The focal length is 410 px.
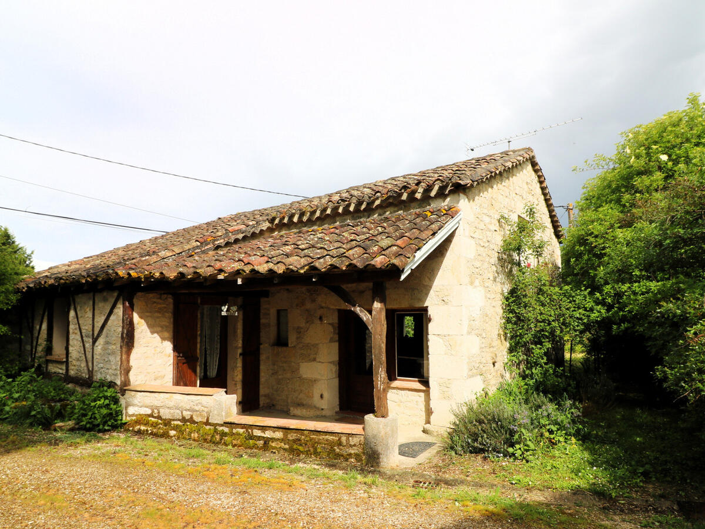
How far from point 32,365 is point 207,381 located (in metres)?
5.20

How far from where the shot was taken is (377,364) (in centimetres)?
562

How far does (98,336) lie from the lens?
323 inches

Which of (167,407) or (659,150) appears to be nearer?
(167,407)

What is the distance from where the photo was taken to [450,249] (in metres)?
6.86

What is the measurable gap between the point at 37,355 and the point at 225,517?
911 cm

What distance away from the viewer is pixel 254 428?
20.5ft

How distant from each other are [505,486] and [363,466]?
176cm

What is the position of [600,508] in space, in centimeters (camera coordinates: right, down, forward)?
(266, 261, 436)

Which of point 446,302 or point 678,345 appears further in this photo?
point 446,302

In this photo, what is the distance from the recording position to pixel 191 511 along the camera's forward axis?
420cm

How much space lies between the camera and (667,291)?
5.65 m

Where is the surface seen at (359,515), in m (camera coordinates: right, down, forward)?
(0.07, 2.49, 4.05)

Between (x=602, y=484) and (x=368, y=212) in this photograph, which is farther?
(x=368, y=212)

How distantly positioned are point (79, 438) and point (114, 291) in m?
2.68

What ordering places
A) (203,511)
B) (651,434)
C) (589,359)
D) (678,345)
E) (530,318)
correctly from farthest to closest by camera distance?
(589,359) > (530,318) > (651,434) > (678,345) > (203,511)

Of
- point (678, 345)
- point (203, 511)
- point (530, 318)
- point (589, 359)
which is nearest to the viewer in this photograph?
point (203, 511)

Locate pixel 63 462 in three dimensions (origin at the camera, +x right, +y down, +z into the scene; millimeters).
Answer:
(-4030, 2759, 5691)

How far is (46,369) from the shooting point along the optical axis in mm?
9914

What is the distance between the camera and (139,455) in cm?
598

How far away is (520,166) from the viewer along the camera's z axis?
31.3 ft

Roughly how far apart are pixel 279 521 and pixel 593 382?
7.24 m

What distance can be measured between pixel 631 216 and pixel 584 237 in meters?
1.12
